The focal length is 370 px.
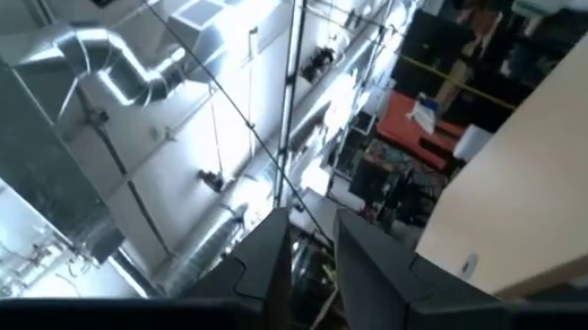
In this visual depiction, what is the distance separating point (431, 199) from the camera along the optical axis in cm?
498.1

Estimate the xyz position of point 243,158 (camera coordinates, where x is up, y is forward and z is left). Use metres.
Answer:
(0.082, 4.784, 0.662)

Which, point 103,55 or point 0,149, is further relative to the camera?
point 103,55

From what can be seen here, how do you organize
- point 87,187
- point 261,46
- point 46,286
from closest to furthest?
point 87,187, point 46,286, point 261,46

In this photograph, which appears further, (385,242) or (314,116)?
(314,116)

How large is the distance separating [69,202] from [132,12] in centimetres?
132.9

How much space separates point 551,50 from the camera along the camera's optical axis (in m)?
3.133

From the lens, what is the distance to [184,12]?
2.620 metres

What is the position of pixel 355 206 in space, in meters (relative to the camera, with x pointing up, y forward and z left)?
(-0.580, 5.233, -0.861)

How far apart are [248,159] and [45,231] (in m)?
2.643

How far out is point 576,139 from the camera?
2.213ft

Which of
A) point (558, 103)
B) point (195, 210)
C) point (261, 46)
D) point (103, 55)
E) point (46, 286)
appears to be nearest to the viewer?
point (558, 103)

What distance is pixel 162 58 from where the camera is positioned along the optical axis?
2459mm

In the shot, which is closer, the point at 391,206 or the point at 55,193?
the point at 55,193

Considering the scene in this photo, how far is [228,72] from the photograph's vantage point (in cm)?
343.9

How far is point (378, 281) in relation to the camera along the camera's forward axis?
0.076 meters

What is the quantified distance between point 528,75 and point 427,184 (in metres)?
2.084

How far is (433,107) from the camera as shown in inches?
166.87

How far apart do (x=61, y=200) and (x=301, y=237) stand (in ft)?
11.503

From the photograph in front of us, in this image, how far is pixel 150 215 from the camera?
12.210 feet

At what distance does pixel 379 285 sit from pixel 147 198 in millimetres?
3776

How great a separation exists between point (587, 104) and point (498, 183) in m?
0.311

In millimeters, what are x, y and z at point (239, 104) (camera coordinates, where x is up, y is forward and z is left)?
(659, 3972, 601)
